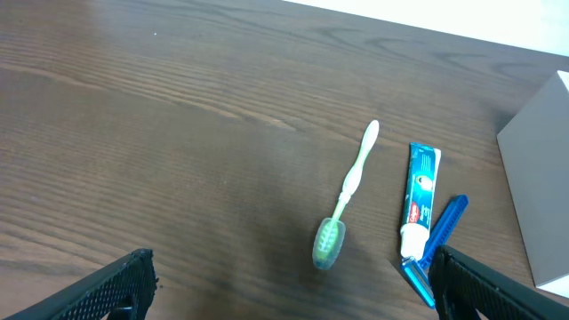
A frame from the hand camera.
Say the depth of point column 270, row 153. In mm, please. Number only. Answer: 288
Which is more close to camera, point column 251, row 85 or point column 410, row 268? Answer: point column 410, row 268
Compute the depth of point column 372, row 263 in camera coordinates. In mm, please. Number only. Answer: 226
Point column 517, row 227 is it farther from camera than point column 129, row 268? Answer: yes
